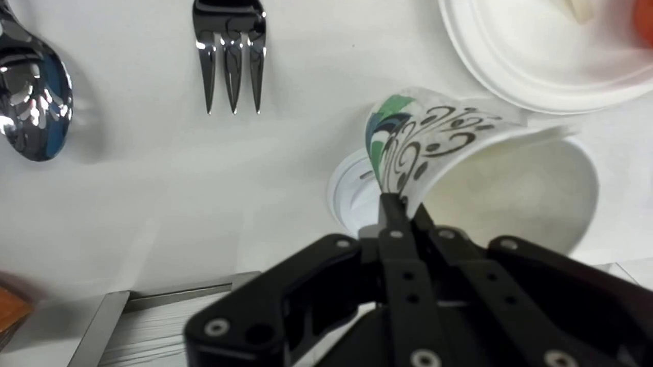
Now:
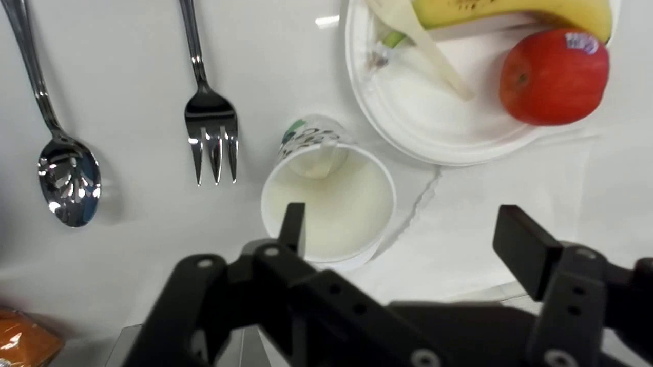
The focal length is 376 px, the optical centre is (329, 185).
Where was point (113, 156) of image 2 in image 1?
[91, 66]
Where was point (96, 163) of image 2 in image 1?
[66, 75]
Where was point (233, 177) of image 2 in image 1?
[257, 107]
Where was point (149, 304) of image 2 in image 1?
[139, 266]
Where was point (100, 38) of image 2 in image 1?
out of view
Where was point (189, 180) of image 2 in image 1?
[195, 107]
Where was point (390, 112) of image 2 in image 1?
[482, 27]
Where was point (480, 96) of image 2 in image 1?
[602, 17]
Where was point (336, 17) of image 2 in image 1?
out of view
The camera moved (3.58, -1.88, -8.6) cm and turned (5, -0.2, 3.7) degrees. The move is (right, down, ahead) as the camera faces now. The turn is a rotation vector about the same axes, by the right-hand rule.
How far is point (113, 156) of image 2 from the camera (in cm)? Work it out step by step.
Match in image 1: (91, 66)
Lens distortion: small
Without the rotation = (91, 66) rotated by (-5, 0.2, -3.7) degrees = (92, 116)
Parallax in y = 116 − 156 = -40 px
Pixels from centre = 116 − 185 = -69 px
Depth = (focal length × move down − pixels from centre × move ahead) / parallax = (376 × (-1.88) − (-69) × (-8.6)) / (-40) = (-706.88 − 593.4) / (-40) = -1300.28 / (-40) = 32.5 cm
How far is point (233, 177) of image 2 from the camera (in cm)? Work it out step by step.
Match in image 1: (257, 107)
Lens distortion: small
Without the rotation = (257, 107) rotated by (-5, 0.2, -3.7) degrees = (256, 145)
Parallax in y = 145 − 177 = -32 px
Pixels from centre = 145 − 185 = -40 px
Depth = (focal length × move down − pixels from centre × move ahead) / parallax = (376 × (-1.88) − (-40) × (-8.6)) / (-32) = (-706.88 − 344) / (-32) = -1050.88 / (-32) = 32.8 cm
